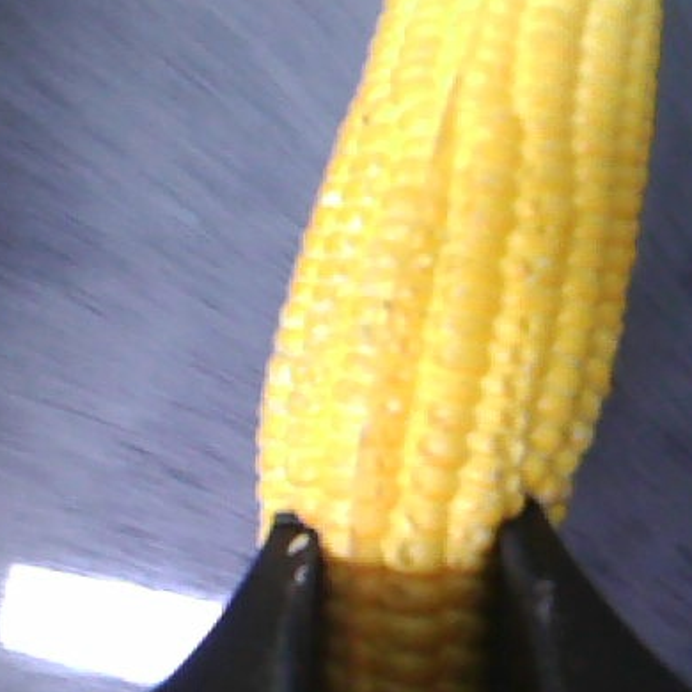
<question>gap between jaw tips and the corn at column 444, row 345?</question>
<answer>Looks like 3.5 centimeters.</answer>
